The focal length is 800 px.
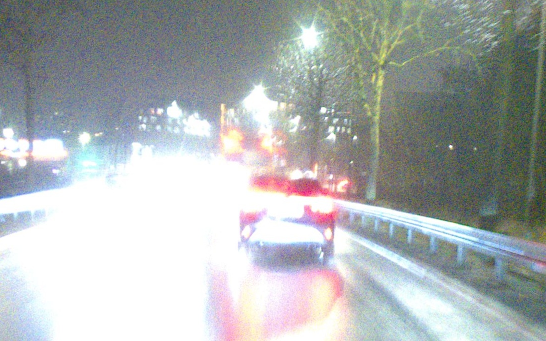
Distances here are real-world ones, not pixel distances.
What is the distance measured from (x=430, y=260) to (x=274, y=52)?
25.8 metres

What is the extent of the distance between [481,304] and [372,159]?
677 inches

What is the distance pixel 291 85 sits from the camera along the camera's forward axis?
37184 mm

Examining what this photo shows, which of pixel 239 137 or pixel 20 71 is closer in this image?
pixel 20 71

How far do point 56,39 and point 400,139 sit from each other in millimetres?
23514

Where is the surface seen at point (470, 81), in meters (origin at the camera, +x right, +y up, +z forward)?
(14.46, 6.23, 58.28)

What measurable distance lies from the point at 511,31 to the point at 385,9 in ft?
40.4

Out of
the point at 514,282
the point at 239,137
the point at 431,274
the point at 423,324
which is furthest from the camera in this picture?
the point at 239,137

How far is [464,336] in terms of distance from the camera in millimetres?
7534

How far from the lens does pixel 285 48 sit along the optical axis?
3860 centimetres

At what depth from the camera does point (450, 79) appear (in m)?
58.3

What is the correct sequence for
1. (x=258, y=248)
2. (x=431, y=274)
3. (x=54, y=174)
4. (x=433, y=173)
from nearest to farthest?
(x=431, y=274)
(x=258, y=248)
(x=433, y=173)
(x=54, y=174)

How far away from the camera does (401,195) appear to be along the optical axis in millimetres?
44580

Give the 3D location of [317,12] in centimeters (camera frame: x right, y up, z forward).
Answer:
(147, 497, 2658)

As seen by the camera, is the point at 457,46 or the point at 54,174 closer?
the point at 457,46

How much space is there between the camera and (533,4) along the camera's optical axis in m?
15.7

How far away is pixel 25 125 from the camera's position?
25259 mm

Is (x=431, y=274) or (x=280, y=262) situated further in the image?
(x=280, y=262)

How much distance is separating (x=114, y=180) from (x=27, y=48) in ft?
25.6

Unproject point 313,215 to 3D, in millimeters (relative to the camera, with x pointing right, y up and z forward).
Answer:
(671, -708, 13209)

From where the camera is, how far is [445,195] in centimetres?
3995

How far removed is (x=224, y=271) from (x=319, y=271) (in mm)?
1526

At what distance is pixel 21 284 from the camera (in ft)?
36.3
